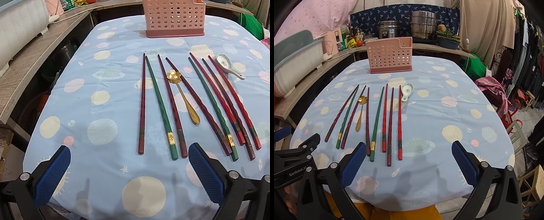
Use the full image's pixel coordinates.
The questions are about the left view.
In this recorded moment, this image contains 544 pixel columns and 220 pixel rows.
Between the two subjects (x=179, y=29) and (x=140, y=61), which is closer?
(x=140, y=61)

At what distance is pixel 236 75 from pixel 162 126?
0.650 feet

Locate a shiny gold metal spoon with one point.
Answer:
(184, 96)

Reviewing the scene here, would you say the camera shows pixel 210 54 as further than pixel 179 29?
No

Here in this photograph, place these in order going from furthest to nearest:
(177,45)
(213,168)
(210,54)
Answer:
1. (177,45)
2. (210,54)
3. (213,168)

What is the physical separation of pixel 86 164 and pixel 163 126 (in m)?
0.123

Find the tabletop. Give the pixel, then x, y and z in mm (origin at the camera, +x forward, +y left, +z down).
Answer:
(104, 115), at (234, 50, 8)

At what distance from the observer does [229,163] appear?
156 mm

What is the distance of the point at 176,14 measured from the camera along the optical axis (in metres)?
0.323

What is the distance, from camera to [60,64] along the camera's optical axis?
60.7 cm

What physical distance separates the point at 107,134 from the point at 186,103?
0.440 ft

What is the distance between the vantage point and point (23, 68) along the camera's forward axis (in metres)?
0.260

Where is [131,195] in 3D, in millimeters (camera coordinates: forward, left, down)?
(153, 3, 104)

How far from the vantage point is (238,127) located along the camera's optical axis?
17.9 cm

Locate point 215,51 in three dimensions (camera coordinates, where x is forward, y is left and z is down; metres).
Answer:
(0.309, -0.209, -0.146)

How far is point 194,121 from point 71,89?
24.8 centimetres

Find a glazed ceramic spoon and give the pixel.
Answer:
(225, 65)

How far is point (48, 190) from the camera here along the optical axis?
0.069 metres

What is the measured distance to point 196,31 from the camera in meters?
0.366

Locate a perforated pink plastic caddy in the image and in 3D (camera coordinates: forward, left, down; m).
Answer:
(173, 13), at (0.323, -0.110, -0.261)

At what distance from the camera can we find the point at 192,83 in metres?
0.253

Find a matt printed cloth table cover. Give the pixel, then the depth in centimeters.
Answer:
(104, 82), 28.5 centimeters
